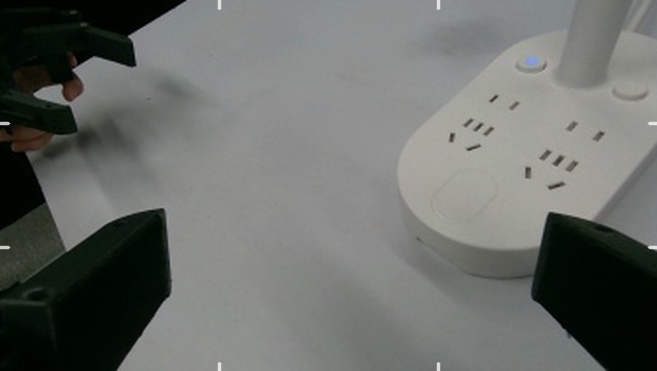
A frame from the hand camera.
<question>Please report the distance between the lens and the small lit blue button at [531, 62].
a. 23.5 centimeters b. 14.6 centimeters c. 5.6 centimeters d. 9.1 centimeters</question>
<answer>a.</answer>
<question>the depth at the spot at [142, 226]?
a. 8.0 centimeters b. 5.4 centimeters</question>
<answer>a.</answer>
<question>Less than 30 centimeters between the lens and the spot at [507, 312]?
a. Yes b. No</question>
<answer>a.</answer>
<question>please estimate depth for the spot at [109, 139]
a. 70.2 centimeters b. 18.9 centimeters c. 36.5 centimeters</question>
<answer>c.</answer>
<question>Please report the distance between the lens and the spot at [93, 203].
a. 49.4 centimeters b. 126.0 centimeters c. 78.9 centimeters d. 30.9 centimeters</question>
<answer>d.</answer>
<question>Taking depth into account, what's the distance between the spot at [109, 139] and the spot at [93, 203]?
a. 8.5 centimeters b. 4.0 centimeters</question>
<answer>a.</answer>
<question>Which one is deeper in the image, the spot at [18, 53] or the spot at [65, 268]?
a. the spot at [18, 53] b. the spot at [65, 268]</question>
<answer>a.</answer>
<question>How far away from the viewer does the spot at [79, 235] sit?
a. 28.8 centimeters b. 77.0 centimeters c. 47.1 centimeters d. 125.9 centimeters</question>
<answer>a.</answer>
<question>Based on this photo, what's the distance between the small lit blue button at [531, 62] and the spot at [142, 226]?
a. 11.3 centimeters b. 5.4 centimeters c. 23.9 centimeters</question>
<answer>c.</answer>
